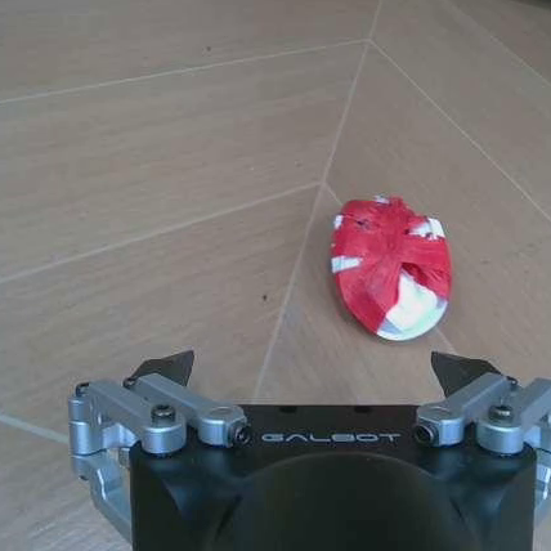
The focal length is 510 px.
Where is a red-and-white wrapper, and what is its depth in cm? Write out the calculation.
Pixel: (390, 251)
Edges: (335, 276), (450, 260)
Apparent span = √((450 - 335)² + (276 - 260)²) = 116 px
Physical span ≈ 6.2 cm
Depth = focal length · physical span / apparent span = 510 · 6.2 / 116 = 27.3 cm
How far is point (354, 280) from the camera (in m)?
0.267
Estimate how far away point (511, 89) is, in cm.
46.0
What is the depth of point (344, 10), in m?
0.490
